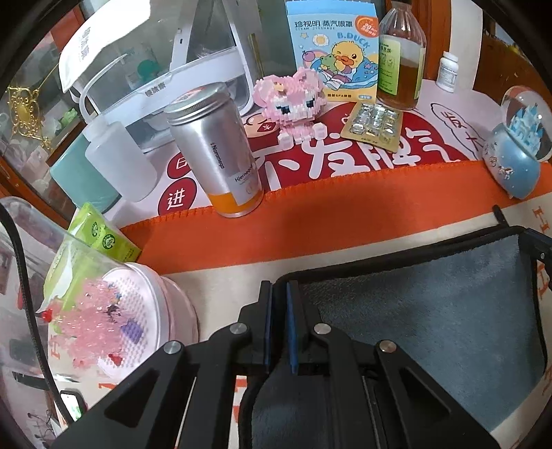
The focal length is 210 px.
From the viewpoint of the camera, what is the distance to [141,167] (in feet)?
0.745

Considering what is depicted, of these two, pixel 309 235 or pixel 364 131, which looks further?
pixel 364 131

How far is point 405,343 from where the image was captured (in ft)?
0.365

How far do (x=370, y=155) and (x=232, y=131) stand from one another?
0.515 feet

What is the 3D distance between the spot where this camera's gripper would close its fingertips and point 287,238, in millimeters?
57

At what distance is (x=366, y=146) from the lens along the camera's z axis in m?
0.217

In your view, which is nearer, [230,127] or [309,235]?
[230,127]

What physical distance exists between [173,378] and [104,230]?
167mm

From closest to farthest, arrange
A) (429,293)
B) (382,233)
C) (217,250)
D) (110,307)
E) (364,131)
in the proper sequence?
1. (110,307)
2. (429,293)
3. (382,233)
4. (217,250)
5. (364,131)

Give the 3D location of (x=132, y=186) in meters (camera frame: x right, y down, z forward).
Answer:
(-0.185, -0.062, 0.227)

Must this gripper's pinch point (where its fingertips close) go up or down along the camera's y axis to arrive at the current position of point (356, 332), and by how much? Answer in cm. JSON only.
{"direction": "down", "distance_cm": 3.1}

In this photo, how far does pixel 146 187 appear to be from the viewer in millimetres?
243

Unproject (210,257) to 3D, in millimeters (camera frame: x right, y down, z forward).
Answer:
(-56, 21, 181)

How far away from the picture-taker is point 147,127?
284 mm

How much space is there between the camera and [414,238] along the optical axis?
15.4cm

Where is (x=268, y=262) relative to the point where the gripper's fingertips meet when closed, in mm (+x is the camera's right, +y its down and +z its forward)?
(-4, -12, 38)

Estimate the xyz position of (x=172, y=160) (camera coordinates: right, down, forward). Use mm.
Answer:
(-150, -108, 274)

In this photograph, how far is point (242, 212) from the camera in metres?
0.191

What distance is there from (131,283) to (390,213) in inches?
8.65

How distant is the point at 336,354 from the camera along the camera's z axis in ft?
0.207

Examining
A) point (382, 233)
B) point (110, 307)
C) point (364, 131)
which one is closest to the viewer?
point (110, 307)

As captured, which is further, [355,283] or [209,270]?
[209,270]

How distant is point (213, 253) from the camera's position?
0.600ft

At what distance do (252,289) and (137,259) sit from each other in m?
0.137

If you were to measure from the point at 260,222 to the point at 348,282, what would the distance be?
0.092 meters

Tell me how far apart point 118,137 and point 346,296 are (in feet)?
0.929

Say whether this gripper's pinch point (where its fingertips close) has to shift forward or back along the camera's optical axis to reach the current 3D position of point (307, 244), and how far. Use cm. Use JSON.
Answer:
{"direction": "forward", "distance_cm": 4.0}
